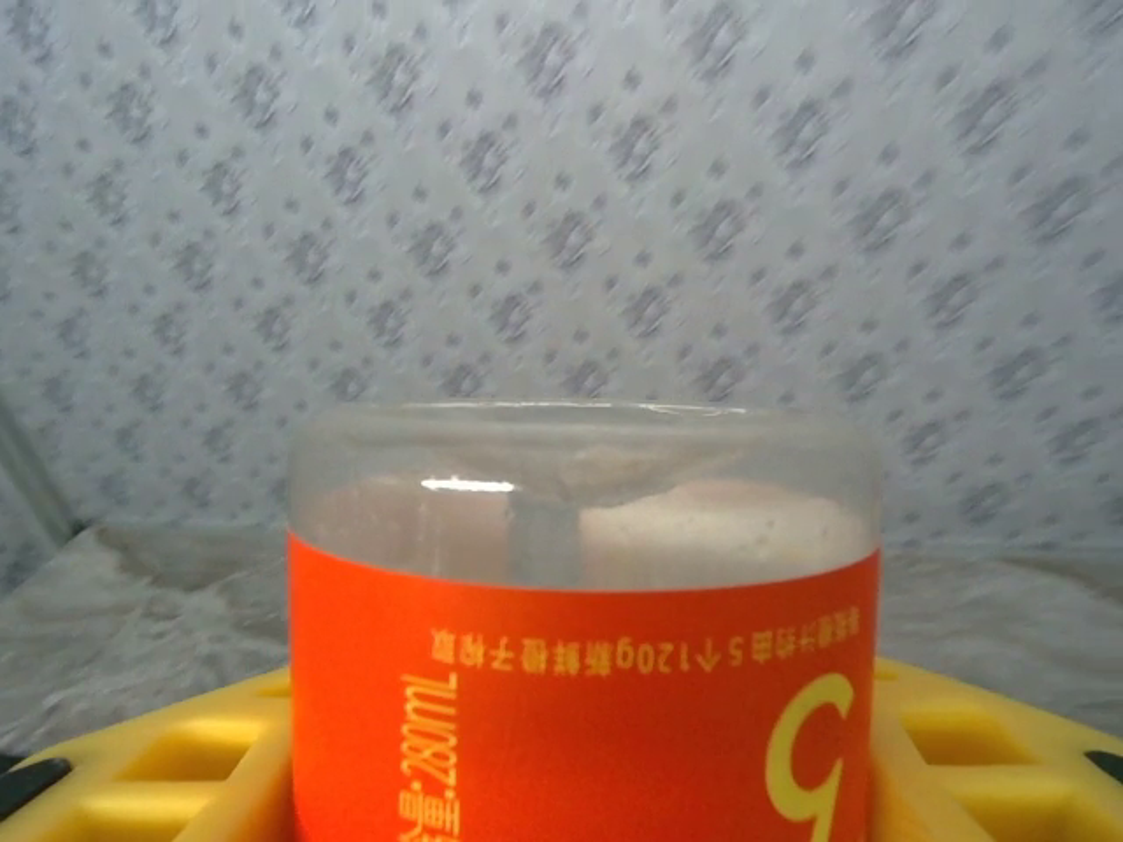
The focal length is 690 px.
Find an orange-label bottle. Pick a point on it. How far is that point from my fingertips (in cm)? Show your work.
Where the fingertips would meet: pixel (571, 681), depth ≈ 9.3 cm
Orange-label bottle: pixel (465, 711), depth ≈ 5.3 cm
Ahead = object depth - fingertip depth = 5.3 - 9.3 = -4.0 cm
Right of the fingertips ≈ -0.9 cm
Down from the fingertips ≈ -1.3 cm
Distance = √(ahead² + right² + down²) = √((-4.0)² + (-0.9)² + (-1.3)²) = 4.3 cm
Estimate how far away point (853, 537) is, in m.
0.06
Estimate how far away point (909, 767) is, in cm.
6.0
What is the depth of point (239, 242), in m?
0.60
